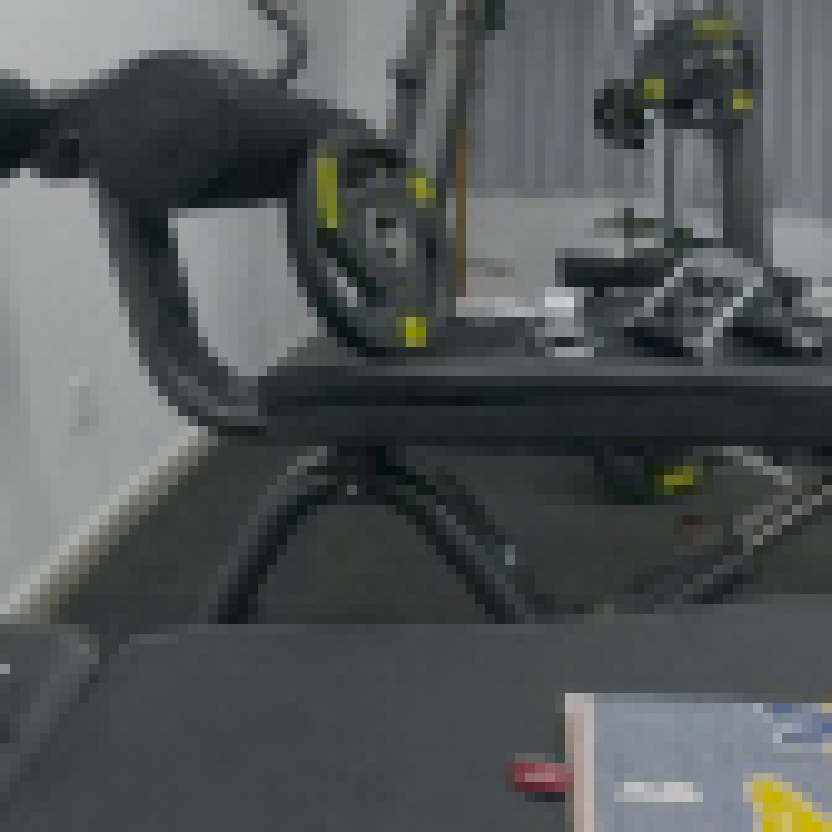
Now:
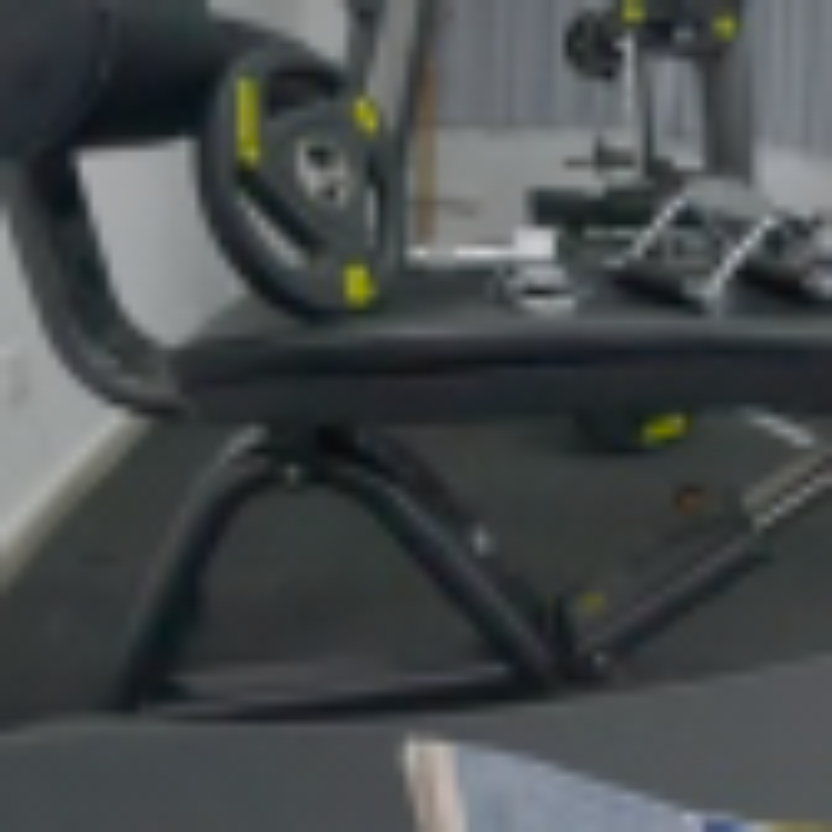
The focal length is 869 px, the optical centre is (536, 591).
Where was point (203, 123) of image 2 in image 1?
[292, 191]
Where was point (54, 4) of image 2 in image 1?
[186, 90]
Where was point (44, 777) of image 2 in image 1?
[187, 659]
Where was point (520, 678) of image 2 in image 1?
hidden
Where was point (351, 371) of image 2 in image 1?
[409, 400]
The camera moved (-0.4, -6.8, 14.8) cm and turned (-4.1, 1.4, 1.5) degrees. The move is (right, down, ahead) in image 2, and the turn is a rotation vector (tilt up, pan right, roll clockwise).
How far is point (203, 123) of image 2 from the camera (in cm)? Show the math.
Match in image 1: (292, 191)
Lens distortion: too large to triangulate
Depth by eye ~ 57.8 cm
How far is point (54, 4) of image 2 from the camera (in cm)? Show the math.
Match in image 1: (186, 90)
Lens distortion: too large to triangulate
Depth by eye ~ 37.4 cm
